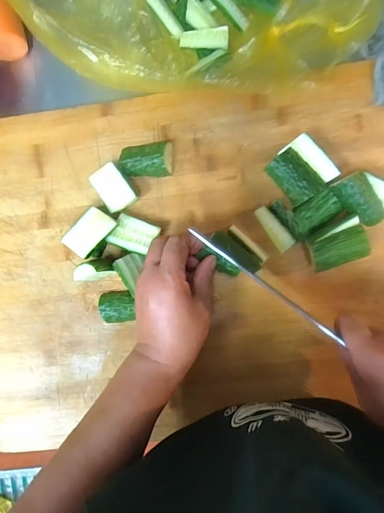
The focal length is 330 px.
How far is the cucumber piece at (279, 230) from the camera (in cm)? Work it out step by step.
Edge pixels: (263, 206), (290, 248)
Actual size ~ 5.6 cm
Size in pixels = sqrt((290 - 263)**2 + (248 - 206)**2) = 50 px
Distance from the camera = focal length * actual size / size in pixels = 330 * 5.6 / 50 = 37.0 cm
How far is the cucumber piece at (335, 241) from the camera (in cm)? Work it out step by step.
Edge pixels: (308, 253), (366, 233)
Actual size ~ 6.6 cm
Size in pixels = sqrt((366 - 308)**2 + (253 - 233)**2) = 61 px
Distance from the camera = focal length * actual size / size in pixels = 330 * 6.6 / 61 = 35.7 cm
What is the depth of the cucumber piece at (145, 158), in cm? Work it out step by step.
Edge pixels: (118, 159), (172, 158)
Actual size ~ 6.2 cm
Size in pixels = sqrt((172 - 118)**2 + (159 - 158)**2) = 54 px
Distance from the camera = focal length * actual size / size in pixels = 330 * 6.2 / 54 = 37.9 cm
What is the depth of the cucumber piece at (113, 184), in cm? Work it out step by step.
Edge pixels: (100, 167), (127, 207)
Actual size ~ 5.5 cm
Size in pixels = sqrt((127 - 100)**2 + (207 - 167)**2) = 48 px
Distance from the camera = focal length * actual size / size in pixels = 330 * 5.5 / 48 = 37.8 cm
